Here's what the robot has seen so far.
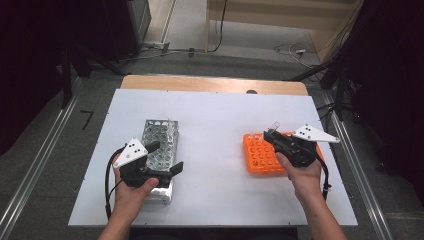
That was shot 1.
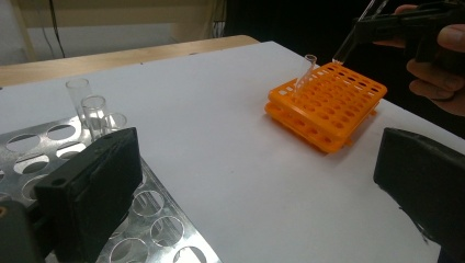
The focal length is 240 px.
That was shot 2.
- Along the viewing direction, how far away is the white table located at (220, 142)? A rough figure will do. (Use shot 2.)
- 32 cm
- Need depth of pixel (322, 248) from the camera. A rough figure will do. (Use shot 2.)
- 23 cm
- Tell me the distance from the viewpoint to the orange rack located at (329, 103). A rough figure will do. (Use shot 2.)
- 36 cm
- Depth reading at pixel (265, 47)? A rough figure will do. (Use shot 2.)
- 63 cm
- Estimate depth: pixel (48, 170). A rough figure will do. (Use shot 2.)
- 16 cm
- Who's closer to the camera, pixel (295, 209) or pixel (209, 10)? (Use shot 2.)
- pixel (295, 209)
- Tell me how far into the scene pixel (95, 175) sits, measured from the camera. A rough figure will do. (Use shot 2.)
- 6 cm
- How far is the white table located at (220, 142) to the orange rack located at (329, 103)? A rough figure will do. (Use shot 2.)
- 18 cm
